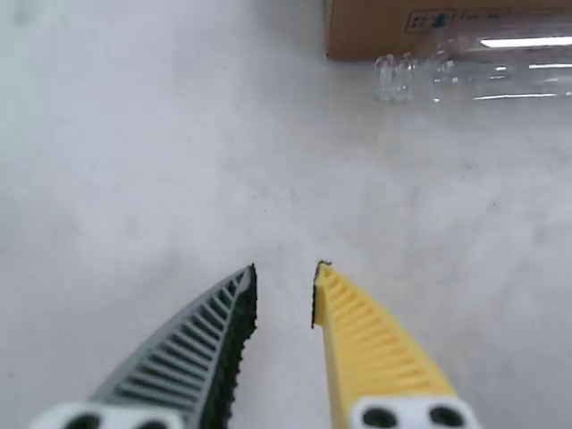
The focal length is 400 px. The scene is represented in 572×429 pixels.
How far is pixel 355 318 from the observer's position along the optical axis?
10.6cm

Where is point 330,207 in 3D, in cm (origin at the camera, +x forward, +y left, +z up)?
(17.4, -1.8, 0.3)

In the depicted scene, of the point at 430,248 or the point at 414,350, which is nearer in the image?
the point at 414,350

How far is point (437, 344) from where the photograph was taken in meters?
0.153

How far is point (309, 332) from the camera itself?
0.506 feet

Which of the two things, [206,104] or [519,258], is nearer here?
[519,258]

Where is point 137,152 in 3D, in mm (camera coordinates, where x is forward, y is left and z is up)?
(185, 69, 29)

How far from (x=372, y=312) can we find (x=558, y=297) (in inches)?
3.90

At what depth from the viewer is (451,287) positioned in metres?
0.161

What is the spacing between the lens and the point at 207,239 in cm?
16.9

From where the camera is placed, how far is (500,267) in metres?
0.164

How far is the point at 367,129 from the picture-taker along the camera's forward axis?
0.621ft

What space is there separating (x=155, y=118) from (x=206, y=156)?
34 mm

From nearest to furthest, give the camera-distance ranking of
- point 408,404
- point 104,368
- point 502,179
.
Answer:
point 408,404
point 104,368
point 502,179

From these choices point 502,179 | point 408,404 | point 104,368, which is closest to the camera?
point 408,404

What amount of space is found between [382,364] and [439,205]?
0.102m

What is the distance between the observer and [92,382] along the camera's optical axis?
0.485ft

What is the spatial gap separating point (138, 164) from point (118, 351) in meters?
0.081

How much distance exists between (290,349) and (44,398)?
0.091 m

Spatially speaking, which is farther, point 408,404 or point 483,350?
point 483,350

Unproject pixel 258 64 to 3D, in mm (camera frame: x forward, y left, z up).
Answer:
(205, 15, 76)

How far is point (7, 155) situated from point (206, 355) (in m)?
0.156

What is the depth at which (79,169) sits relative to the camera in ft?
0.598
